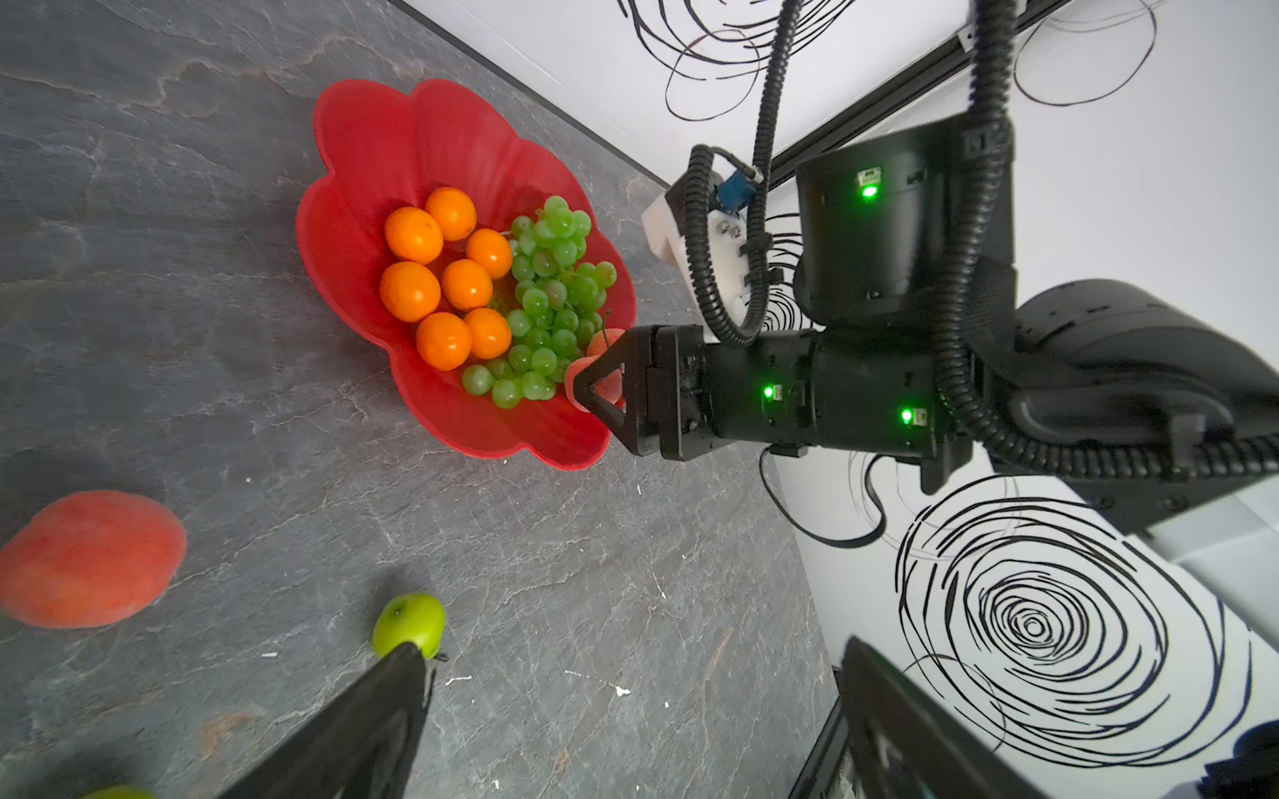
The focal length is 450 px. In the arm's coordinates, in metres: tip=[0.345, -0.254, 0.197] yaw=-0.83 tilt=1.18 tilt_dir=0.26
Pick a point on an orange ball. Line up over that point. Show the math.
Orange ball: pixel (441, 331)
Spot straight below the gripper: (316, 665)
Error right in the picture ≈ 0.008 m
Error up in the picture ≈ 0.162 m
Picture right, in the arm's axes = (cos(yaw), sin(yaw)) = (cos(-0.83), sin(-0.83)) = (0.675, -0.738)
Picture up, in the arm's axes = (-sin(yaw), cos(yaw)) = (0.738, 0.675)
Move = error right × picture right + error up × picture up = 0.008 × (0.675, -0.738) + 0.162 × (0.738, 0.675) = (0.125, 0.103) m
Goal = tip + move = (0.345, -0.254) + (0.125, 0.103) = (0.470, -0.151) m
Length of the move = √(0.125² + 0.103²) = 0.162 m
Already lined up (within 0.02 m)? 0.162 ≥ 0.02, so no
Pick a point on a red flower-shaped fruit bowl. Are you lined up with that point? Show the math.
Red flower-shaped fruit bowl: pixel (402, 145)
Spot straight below the gripper: (316, 665)
Error right in the picture ≈ -0.043 m (as if seen from straight overhead; perspective puts the point's pixel right of the landing spot)
Error up in the picture ≈ 0.270 m
Picture right, in the arm's axes = (cos(yaw), sin(yaw)) = (cos(-0.83), sin(-0.83)) = (0.675, -0.738)
Picture up, in the arm's axes = (-sin(yaw), cos(yaw)) = (0.738, 0.675)
Move = error right × picture right + error up × picture up = -0.043 × (0.675, -0.738) + 0.270 × (0.738, 0.675) = (0.170, 0.214) m
Goal = tip + move = (0.345, -0.254) + (0.170, 0.214) = (0.515, -0.040) m
Length of the move = √(0.170² + 0.214²) = 0.273 m
Lined up (within 0.02 m)? 0.273 ≥ 0.02, so no
